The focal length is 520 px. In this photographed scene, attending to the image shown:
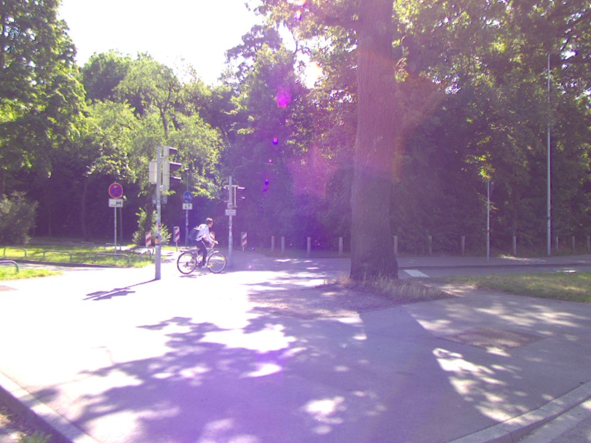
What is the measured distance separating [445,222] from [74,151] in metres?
31.9

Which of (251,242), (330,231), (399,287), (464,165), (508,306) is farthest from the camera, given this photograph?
(251,242)

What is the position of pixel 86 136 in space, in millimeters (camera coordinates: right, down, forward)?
(-15334, -6034, 37412)

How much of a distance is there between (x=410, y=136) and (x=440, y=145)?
2.74 metres

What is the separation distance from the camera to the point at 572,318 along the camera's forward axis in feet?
26.6

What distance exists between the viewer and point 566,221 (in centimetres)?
3142

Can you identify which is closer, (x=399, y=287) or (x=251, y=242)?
(x=399, y=287)

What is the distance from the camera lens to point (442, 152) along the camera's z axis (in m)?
26.7

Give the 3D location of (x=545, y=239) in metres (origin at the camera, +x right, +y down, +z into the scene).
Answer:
(13.83, 0.97, 30.30)

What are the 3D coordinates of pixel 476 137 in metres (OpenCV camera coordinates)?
(8.19, -3.66, 24.52)

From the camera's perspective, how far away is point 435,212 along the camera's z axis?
2694cm

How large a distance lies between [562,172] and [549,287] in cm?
2136

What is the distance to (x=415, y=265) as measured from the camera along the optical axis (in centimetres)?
2036

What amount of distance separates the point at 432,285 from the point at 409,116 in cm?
1076

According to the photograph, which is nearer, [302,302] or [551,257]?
[302,302]

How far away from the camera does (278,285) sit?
12.1 metres

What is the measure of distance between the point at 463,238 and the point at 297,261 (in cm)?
909

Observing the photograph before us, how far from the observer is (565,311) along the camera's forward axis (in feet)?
28.9

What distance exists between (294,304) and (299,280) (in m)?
4.46

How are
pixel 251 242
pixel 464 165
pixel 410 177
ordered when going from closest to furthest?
pixel 410 177
pixel 464 165
pixel 251 242

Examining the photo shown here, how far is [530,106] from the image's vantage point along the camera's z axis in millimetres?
21487

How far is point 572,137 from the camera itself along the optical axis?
1173 inches

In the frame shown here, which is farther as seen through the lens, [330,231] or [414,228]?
[330,231]
